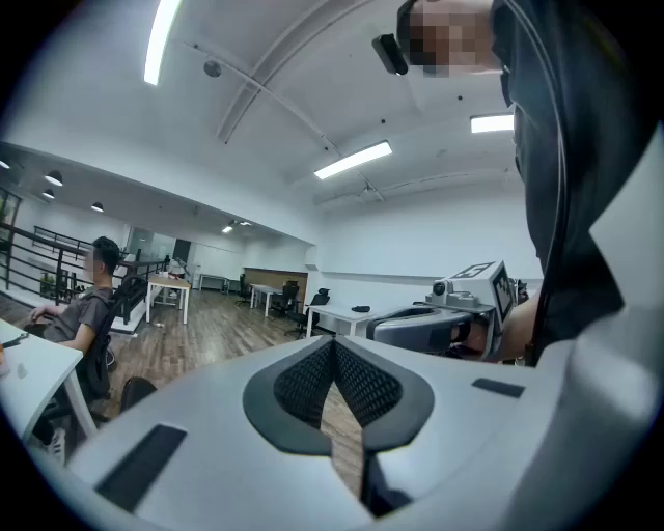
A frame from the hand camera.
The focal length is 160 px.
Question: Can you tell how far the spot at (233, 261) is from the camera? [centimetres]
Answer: about 581.7cm

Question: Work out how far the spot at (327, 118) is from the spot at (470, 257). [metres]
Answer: about 3.006m

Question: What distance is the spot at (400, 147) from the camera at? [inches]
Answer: about 76.8in

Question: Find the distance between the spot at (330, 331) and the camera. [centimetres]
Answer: about 349.6cm

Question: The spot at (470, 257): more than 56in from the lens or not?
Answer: yes

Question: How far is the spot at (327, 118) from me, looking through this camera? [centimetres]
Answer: about 175.3cm

